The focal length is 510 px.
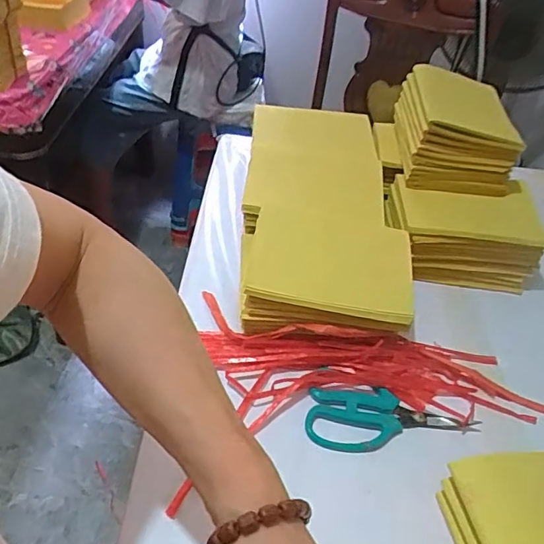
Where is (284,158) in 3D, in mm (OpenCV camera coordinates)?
(15, -143, 637)

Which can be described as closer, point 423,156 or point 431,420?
point 431,420

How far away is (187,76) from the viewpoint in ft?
5.092

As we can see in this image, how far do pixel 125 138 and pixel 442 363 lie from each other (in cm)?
142.7

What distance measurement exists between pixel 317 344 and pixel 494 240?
24.6cm

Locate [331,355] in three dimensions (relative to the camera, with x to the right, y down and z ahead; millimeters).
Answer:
(57, 81, 491)

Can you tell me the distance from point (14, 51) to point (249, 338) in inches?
37.09

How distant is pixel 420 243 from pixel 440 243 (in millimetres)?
22

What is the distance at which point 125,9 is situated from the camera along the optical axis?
1657 mm

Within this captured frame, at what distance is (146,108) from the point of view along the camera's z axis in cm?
159.9

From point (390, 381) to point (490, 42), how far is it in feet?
4.075

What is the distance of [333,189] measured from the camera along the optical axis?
0.607 m

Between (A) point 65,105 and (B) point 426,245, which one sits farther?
(A) point 65,105

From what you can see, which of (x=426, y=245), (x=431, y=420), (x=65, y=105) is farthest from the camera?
(x=65, y=105)

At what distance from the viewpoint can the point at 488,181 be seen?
608 mm

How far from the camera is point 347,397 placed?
1.551 ft

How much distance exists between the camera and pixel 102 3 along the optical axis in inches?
60.51

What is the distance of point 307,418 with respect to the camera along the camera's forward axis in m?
0.456

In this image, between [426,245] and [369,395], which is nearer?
[369,395]

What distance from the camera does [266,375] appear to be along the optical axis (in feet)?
1.575

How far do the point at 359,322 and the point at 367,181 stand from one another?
0.196m

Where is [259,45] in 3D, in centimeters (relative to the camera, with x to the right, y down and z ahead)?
(-4.1, -71.6, 161.2)

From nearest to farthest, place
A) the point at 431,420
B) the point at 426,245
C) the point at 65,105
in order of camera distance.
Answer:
the point at 431,420
the point at 426,245
the point at 65,105
